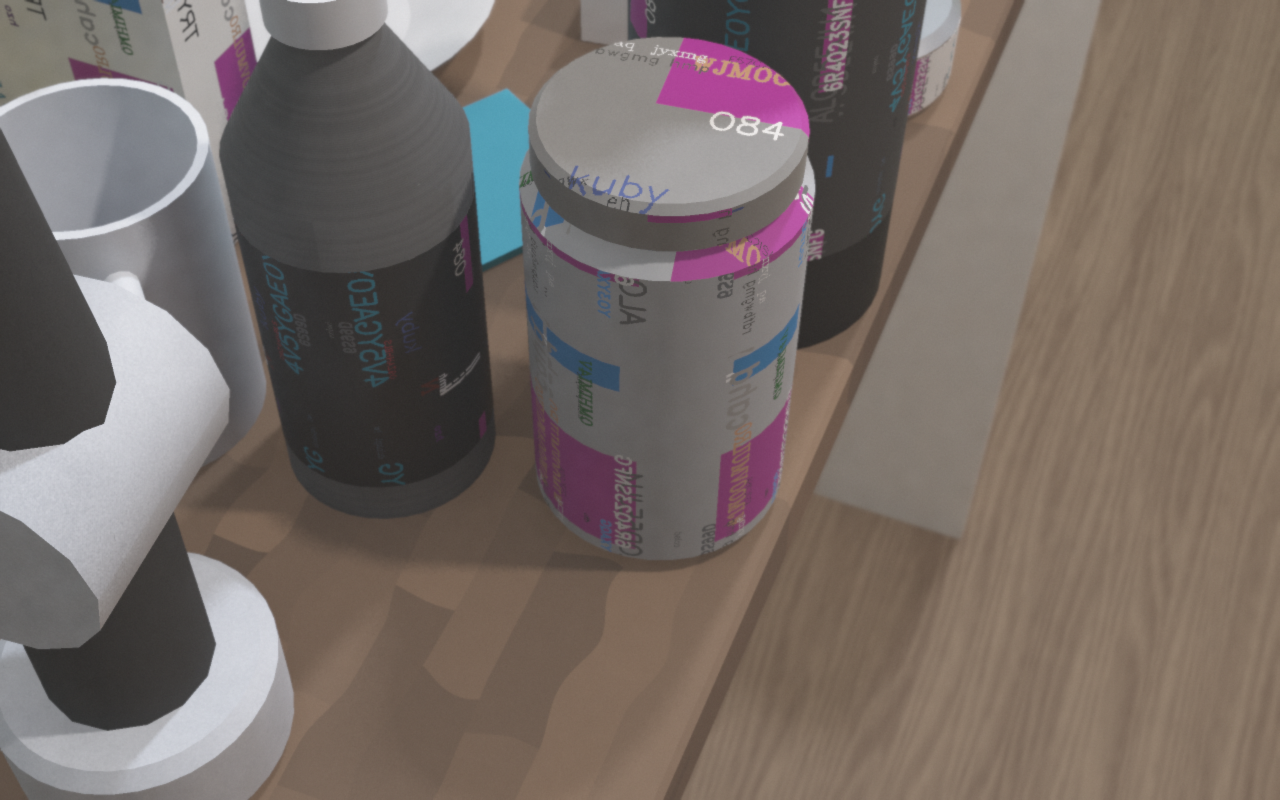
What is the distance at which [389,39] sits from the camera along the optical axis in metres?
0.40

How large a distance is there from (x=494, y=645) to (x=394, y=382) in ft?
0.26

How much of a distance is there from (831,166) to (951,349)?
0.90 m

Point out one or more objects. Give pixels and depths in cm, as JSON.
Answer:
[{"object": "jar", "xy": [663, 291], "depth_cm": 39.0}]

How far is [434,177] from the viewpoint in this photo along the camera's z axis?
16.02 inches

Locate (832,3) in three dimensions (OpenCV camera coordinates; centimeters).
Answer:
(5.1, -10.6, 43.6)

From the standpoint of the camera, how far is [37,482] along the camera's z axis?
32.2cm

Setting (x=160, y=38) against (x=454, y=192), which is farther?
(x=160, y=38)

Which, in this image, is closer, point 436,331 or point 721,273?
point 721,273

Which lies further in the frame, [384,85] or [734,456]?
[734,456]

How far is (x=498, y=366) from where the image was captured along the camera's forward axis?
0.53 meters

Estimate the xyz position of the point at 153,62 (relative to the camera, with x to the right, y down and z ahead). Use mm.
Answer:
(-151, -105, 506)

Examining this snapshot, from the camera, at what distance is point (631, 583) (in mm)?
472

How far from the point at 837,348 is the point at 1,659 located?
271 millimetres

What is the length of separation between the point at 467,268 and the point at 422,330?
21mm

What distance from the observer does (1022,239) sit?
124.7 cm

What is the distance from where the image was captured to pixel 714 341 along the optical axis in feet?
1.33

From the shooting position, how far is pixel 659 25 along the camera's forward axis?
1.509ft
